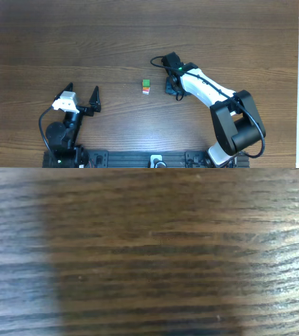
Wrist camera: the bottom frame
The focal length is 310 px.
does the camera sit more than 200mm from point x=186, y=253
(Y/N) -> N
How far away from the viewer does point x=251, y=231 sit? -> approximately 8.7cm
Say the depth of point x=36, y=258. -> approximately 9.7cm
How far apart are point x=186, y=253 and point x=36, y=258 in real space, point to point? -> approximately 4.3cm
